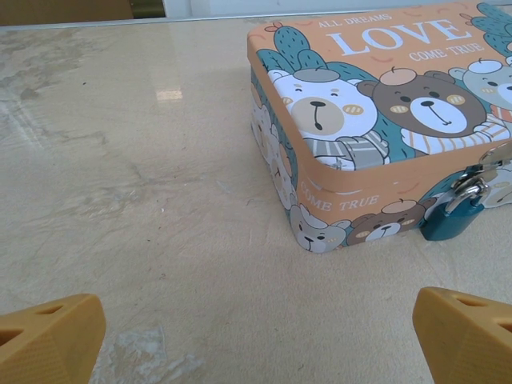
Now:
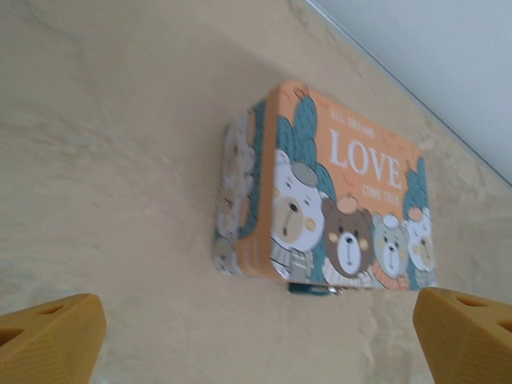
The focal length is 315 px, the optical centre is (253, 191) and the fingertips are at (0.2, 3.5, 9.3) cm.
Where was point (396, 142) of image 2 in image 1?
[428, 8]
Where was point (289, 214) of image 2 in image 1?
[315, 110]
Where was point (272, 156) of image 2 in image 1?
[268, 80]
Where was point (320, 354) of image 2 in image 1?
out of view
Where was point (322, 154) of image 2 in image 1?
[329, 54]
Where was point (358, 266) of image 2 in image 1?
[465, 122]
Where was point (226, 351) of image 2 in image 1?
[378, 345]
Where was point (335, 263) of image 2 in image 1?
[422, 130]
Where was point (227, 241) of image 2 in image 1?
[294, 206]
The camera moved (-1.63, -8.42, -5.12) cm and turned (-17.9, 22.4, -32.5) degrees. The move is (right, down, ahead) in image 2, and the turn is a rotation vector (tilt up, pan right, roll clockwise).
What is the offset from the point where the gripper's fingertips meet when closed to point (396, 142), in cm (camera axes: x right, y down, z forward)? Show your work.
In image 1: (428, 8)
Lens distortion: small
Without the rotation = (428, 8) rotated by (17.9, -22.4, 32.5) degrees = (405, 6)
Disparity in y = 6 - 142 = -136 px
Pixels from centre = 6 - 191 = -185 px
Depth = (focal length * move down - pixels from centre * move ahead) / disparity = (315 * (-8.42) - (-185) * (-5.12)) / (-136) = (-2652.3 - 947.2) / (-136) = -3599.5 / (-136) = 26.5 cm
Right of the camera = (x - centre x) * depth / focal length = (396 - 253) * 26.5 / 315 = 12.0 cm
Down from the camera = (y - centre y) * depth / focal length = (142 - 191) * 26.5 / 315 = -4.1 cm
From the fingertips = (right, down, depth) - fingertips = (12.0, -4.1, 26.5) - (0.2, 3.5, 9.3) = (11.8, -7.6, 17.2) cm
If I closed now, would that point be between the fingertips? no
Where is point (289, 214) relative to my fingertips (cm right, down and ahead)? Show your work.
In image 1: (315, 110)
Lens distortion: small
Without the rotation = (315, 110) rotated by (17.9, -22.4, 32.5) degrees = (263, 18)
Disparity in y = 18 - 214 = -196 px
Pixels from centre = 18 - 191 = -173 px
Depth = (focal length * move down - pixels from centre * move ahead) / disparity = (315 * (-8.42) - (-173) * (-5.12)) / (-196) = (-2652.3 - 885.76) / (-196) = -3538.06 / (-196) = 18.1 cm
Right of the camera = (x - centre x) * depth / focal length = (289 - 253) * 18.1 / 315 = 2.1 cm
Down from the camera = (y - centre y) * depth / focal length = (214 - 191) * 18.1 / 315 = 1.3 cm
From the fingertips = (right, down, depth) - fingertips = (2.1, 1.3, 18.1) - (0.2, 3.5, 9.3) = (1.9, -2.2, 8.8) cm
If I closed now, would that point be between the fingertips? no
